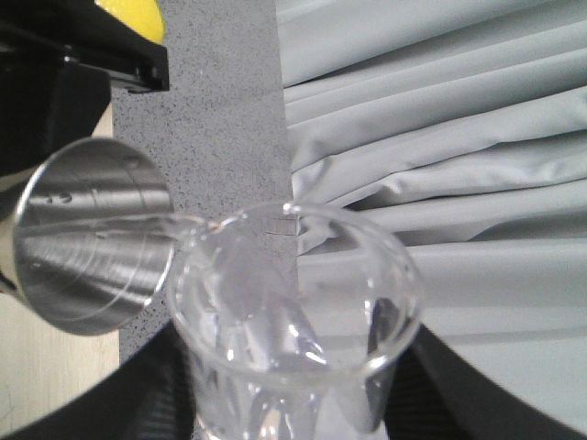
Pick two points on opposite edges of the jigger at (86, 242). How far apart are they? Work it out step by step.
Real size ≈ 4.5 cm
Opposite edges: (86, 138), (86, 334)
Size in pixels = 334 - 138 = 196 px
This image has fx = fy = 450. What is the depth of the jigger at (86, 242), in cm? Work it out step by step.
Distance from the camera = focal length · real size / size in pixels = 450 · 4.5 / 196 = 10.3 cm
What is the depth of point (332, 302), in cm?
14.9
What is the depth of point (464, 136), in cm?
50.4
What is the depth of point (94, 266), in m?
0.117
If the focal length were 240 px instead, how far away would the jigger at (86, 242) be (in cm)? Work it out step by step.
Distance from the camera = focal length · real size / size in pixels = 240 · 4.5 / 196 = 5.5 cm
